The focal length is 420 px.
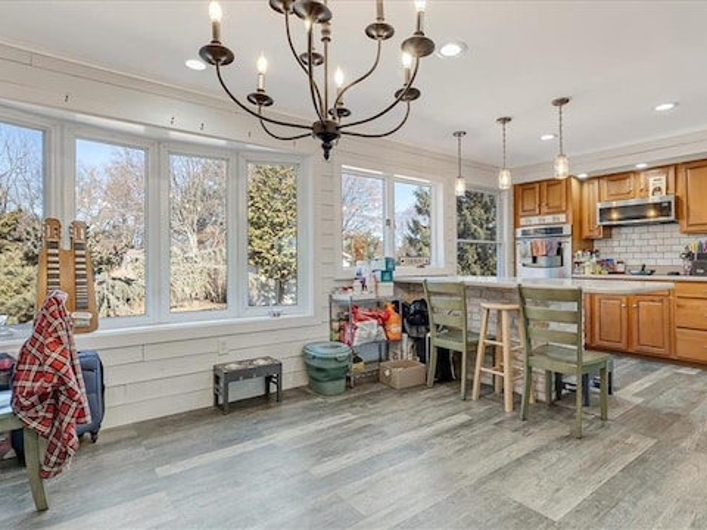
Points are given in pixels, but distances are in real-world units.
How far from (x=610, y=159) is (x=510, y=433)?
143 inches

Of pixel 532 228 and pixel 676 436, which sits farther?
pixel 532 228

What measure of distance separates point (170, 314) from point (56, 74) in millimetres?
1768

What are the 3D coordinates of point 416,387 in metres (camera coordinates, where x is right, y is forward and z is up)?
(0.57, 3.69, -1.09)

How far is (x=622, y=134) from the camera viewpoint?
420 centimetres

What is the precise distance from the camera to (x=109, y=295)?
3216mm

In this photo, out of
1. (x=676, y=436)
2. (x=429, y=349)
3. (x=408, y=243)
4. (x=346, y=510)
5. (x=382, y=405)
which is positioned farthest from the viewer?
(x=408, y=243)

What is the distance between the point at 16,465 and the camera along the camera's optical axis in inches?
98.2

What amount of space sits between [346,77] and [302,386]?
8.47 feet

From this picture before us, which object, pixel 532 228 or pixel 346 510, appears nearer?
pixel 346 510

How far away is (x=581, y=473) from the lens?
2.12 metres

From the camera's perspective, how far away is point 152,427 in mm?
2978

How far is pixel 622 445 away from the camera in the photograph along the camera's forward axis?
2.41m

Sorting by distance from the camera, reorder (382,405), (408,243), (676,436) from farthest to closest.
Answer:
(408,243) → (382,405) → (676,436)

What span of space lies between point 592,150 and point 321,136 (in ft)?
14.0

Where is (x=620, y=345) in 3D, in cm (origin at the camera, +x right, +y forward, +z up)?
(306, 456, -92)

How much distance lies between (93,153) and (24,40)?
0.75 m

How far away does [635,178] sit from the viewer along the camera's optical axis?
470cm

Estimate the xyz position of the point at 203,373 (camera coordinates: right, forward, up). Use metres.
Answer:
(-1.15, 3.36, -0.84)

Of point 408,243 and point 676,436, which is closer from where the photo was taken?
point 676,436

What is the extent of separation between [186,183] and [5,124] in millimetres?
1120

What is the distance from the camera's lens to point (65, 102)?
2827 mm

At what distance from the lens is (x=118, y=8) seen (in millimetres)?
2284
